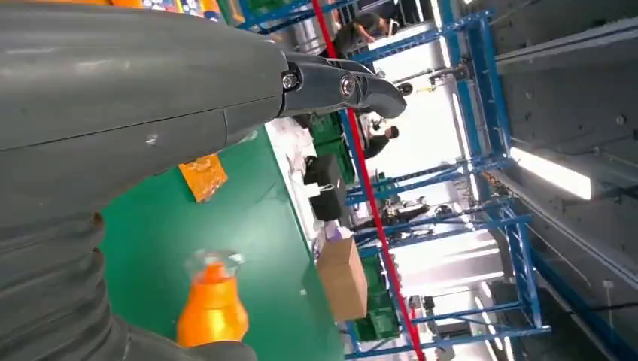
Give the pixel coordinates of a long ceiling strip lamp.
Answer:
(553, 171)

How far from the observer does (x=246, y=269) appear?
2.148ft
